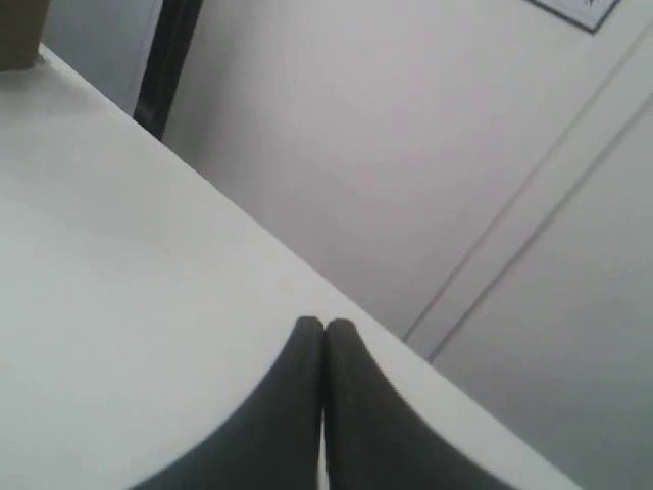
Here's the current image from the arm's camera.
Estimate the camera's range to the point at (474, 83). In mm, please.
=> around 890 millimetres
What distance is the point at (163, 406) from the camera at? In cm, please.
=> around 40.3 centimetres
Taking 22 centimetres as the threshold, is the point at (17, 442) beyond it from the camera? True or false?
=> true
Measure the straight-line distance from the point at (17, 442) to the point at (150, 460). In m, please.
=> around 0.088 metres
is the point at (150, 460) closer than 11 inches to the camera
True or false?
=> false
